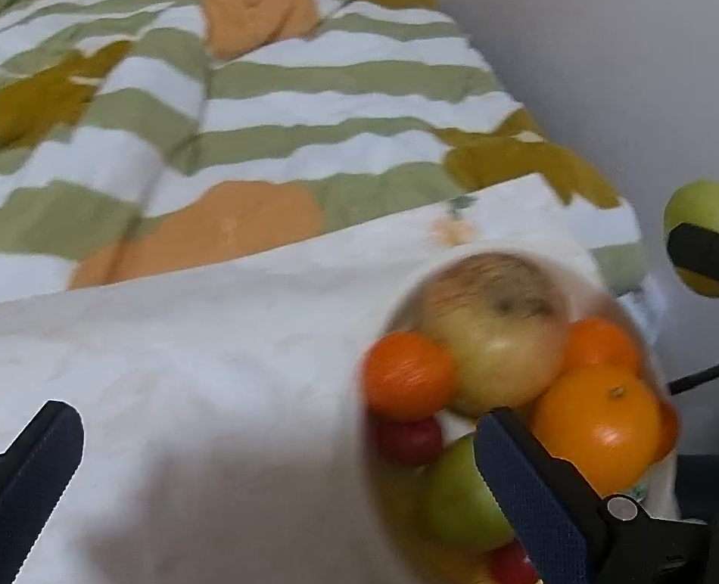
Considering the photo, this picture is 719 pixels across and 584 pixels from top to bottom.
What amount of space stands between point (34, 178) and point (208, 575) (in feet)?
1.242

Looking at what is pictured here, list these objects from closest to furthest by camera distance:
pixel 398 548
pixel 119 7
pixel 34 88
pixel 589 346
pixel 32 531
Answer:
pixel 32 531
pixel 398 548
pixel 589 346
pixel 34 88
pixel 119 7

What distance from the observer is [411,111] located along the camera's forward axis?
60.7 cm

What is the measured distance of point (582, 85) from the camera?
72.6cm

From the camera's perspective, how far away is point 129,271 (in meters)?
0.373

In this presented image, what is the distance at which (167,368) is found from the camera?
0.652 ft

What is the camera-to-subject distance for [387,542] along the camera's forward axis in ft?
0.530

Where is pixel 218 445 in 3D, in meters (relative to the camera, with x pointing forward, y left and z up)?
(0.190, 0.060, -0.068)

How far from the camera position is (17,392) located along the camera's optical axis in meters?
0.169

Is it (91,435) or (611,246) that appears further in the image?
(611,246)

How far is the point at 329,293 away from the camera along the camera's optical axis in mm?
245

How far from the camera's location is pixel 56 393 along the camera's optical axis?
176 mm

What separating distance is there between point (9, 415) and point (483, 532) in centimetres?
20.9

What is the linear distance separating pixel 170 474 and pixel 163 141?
37.4 cm

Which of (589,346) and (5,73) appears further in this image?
(5,73)

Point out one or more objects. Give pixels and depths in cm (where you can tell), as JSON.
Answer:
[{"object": "bowl", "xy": [662, 492]}, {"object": "big apple", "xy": [499, 332], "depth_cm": 17.8}, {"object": "white cloth", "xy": [132, 379], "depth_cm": 19.1}, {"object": "held apple", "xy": [711, 203]}]

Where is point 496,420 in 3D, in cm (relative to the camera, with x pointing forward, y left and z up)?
(10.6, -3.4, -3.1)

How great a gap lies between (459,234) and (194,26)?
48.6cm
